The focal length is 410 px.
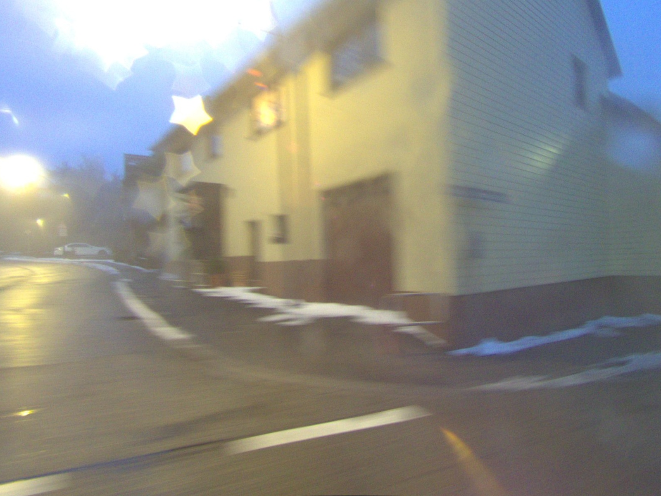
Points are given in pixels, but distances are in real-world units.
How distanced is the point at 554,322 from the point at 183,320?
307 inches

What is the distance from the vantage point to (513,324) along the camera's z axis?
289 inches

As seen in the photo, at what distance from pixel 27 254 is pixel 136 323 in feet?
124

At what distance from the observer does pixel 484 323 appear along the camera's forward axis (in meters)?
6.77

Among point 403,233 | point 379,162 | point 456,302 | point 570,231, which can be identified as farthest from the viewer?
point 570,231

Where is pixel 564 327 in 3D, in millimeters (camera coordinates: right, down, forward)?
(4756, 1555, 7972)

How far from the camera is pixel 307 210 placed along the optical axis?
30.5 ft

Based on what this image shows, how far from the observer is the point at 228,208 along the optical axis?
1298cm

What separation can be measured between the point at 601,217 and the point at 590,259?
4.87 feet

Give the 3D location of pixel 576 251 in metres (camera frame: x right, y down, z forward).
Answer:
(5.82, 0.09, 9.27)

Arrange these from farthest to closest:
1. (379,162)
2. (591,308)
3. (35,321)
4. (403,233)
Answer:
(591,308) > (35,321) > (379,162) > (403,233)

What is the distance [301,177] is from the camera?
942cm

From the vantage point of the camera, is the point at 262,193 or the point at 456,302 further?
the point at 262,193

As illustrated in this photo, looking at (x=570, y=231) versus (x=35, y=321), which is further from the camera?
(x=570, y=231)

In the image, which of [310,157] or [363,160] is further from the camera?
[310,157]

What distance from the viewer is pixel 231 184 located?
41.4ft

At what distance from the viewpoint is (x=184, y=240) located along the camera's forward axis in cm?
1426

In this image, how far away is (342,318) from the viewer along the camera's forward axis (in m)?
7.42

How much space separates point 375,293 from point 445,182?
265 cm

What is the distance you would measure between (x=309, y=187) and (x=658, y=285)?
900cm

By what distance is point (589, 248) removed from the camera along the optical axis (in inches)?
381

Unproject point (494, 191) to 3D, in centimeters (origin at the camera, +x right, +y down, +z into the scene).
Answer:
(274, -92, 666)

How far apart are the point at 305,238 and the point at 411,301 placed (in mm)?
3463
